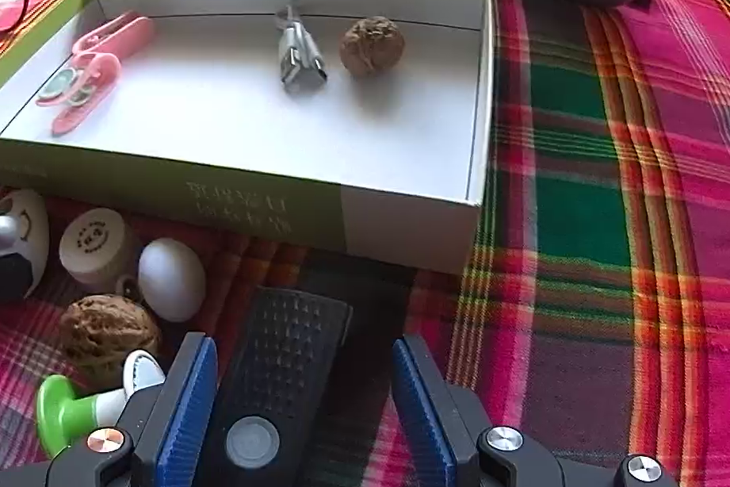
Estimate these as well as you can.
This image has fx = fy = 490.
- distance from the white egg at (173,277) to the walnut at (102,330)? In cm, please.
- That's roughly 2.6 centimetres.
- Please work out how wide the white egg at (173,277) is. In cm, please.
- About 2.0 centimetres across.
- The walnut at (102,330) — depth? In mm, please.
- It's about 124 millimetres away.
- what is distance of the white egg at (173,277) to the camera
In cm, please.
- Somewhere near 13.7 centimetres.
